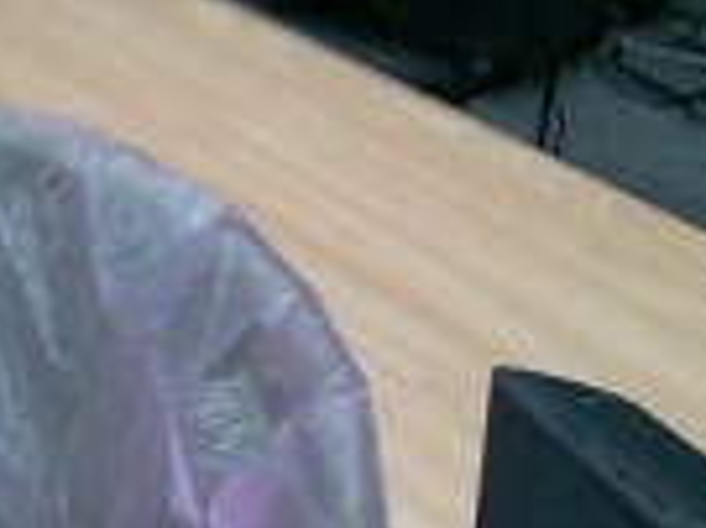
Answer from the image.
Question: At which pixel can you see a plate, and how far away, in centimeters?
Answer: No plate in view

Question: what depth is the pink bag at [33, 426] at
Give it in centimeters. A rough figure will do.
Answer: Around 23 centimeters

